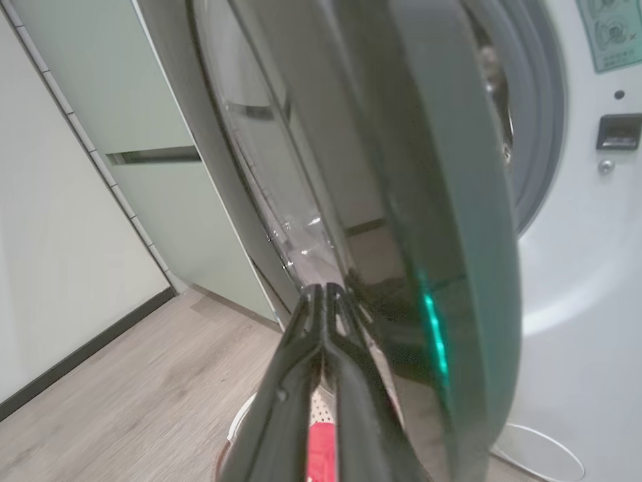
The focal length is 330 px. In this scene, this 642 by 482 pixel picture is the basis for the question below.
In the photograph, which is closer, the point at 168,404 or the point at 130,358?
the point at 168,404

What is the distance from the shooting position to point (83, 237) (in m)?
0.97

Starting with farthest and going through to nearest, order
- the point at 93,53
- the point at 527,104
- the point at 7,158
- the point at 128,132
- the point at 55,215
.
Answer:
the point at 55,215, the point at 7,158, the point at 128,132, the point at 93,53, the point at 527,104

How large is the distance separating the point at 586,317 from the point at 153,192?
2.883 feet

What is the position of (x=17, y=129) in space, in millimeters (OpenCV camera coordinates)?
(-772, -285, 825)

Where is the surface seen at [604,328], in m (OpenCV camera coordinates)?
(0.237, 0.072, 0.260)

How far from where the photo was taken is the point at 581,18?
0.20 m

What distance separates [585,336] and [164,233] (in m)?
0.98

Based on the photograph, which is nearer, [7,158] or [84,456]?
[84,456]

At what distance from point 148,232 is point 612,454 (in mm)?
1182

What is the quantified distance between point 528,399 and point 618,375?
0.357ft

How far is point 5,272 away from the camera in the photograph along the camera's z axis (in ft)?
2.77

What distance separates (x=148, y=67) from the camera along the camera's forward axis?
535 mm

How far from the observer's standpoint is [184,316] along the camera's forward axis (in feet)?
3.53

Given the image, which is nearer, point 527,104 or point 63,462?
point 527,104

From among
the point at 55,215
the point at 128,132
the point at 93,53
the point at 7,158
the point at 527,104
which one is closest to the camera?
the point at 527,104

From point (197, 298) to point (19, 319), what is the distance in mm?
493

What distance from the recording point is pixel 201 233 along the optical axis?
774 millimetres

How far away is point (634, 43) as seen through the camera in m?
0.19

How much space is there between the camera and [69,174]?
0.93m

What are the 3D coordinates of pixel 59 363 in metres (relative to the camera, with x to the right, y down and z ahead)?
(-0.807, 0.375, 0.958)

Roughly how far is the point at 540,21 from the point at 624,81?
64 mm

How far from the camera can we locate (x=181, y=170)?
66.5 cm
